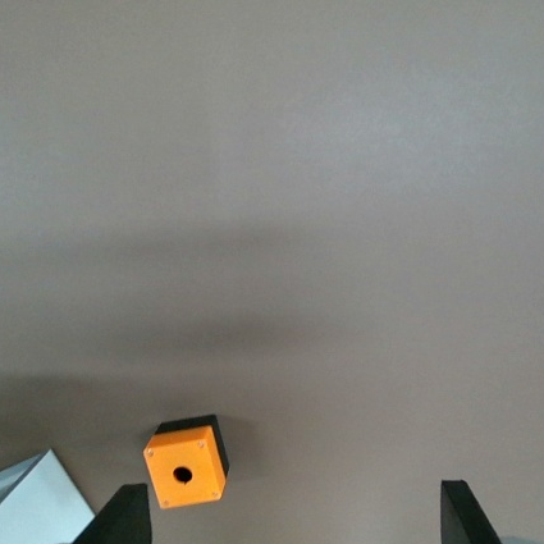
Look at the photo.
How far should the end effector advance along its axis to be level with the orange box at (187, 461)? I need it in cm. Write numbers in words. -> Thirty-eight centimetres.
